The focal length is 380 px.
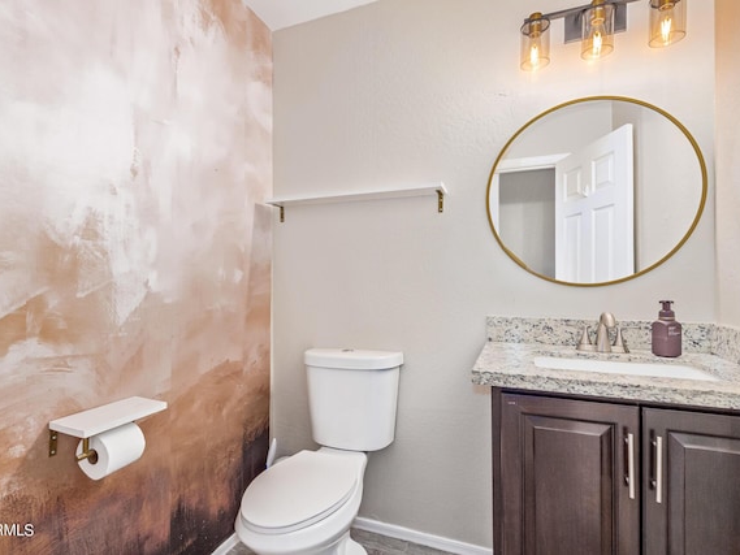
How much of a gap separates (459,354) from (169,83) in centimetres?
161

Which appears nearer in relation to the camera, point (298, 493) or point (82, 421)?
point (82, 421)

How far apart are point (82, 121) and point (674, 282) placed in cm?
210

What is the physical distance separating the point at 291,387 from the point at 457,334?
91 cm

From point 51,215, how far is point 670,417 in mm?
1775

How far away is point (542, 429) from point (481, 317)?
0.61m

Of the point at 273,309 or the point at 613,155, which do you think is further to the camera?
the point at 273,309

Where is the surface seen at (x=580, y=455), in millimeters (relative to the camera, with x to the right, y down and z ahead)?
(597, 506, 1106)

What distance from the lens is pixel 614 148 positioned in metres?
1.54

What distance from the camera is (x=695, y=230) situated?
4.78 ft

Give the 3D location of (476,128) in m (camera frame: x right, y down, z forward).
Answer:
(0.47, -0.66, 1.70)

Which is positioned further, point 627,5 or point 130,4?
point 627,5

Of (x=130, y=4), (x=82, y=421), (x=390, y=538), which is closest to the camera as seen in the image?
(x=82, y=421)

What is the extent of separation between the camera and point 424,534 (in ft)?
5.75

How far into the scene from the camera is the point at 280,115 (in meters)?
2.04

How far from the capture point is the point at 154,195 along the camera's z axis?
4.45 feet

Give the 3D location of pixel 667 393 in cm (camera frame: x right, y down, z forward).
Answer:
(78, 30, 103)

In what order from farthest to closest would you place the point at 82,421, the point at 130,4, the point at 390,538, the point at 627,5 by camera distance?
1. the point at 390,538
2. the point at 627,5
3. the point at 130,4
4. the point at 82,421

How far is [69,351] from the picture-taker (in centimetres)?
109

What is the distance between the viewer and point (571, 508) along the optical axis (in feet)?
3.65

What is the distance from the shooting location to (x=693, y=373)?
1.28 meters

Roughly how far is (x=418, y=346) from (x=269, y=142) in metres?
1.31

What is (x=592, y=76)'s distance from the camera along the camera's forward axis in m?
1.56
